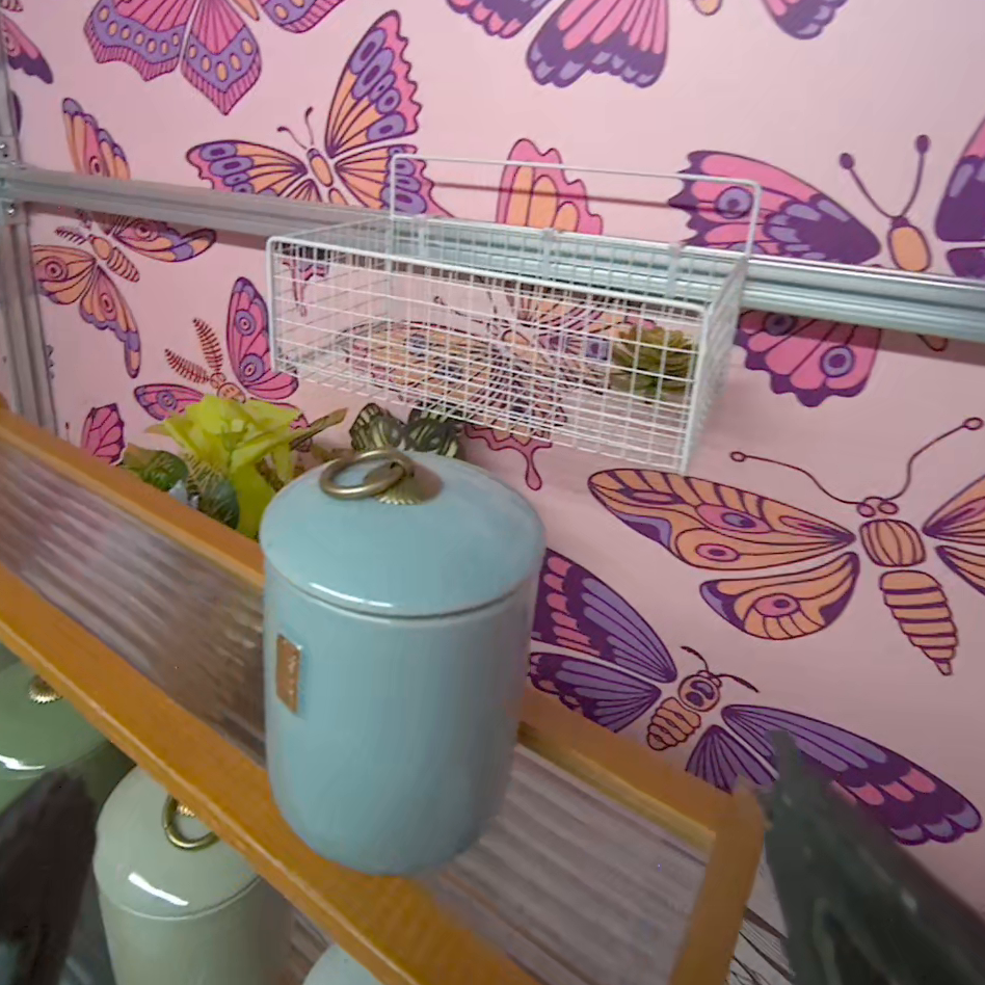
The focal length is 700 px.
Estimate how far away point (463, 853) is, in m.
0.207
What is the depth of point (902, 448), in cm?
47.2
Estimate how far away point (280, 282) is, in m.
0.682
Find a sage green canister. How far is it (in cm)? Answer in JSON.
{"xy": [27, 737], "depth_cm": 30.7}
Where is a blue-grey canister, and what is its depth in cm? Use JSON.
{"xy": [401, 546], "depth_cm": 17.7}
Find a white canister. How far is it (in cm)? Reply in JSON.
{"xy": [201, 923], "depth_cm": 25.1}
